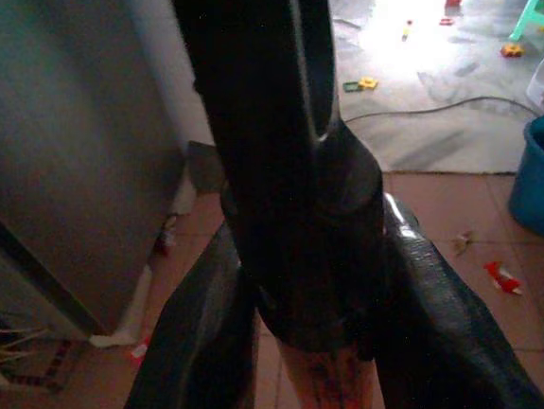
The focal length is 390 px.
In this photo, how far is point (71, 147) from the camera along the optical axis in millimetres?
702

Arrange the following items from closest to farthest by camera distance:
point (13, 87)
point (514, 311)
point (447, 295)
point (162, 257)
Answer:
point (447, 295)
point (13, 87)
point (514, 311)
point (162, 257)

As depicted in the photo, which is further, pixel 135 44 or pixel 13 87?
pixel 135 44

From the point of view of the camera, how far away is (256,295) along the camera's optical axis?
0.07 meters

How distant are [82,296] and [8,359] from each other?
22.6cm

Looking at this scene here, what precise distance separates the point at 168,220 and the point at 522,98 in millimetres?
1341

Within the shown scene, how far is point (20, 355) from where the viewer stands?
2.620 feet

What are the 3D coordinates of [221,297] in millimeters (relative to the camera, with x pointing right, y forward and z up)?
(-8, 66, -16)

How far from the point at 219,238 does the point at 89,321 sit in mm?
798

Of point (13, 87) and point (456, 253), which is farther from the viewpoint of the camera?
point (456, 253)

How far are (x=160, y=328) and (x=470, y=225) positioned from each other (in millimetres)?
1094

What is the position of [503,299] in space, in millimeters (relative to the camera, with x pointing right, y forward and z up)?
(526, 858, -215)

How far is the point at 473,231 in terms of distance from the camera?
3.264 ft

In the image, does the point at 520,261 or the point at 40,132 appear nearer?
the point at 40,132

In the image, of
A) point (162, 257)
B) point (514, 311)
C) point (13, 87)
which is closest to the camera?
point (13, 87)

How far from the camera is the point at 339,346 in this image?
6.9cm

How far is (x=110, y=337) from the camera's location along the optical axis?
85.2cm

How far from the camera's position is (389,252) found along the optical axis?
0.07m

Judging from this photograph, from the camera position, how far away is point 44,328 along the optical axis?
0.79 meters

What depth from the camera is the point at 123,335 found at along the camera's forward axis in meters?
0.86

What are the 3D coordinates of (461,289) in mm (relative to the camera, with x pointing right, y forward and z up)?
(31, 62, -14)

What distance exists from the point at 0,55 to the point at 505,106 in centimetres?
149.9

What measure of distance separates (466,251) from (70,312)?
89.7 centimetres
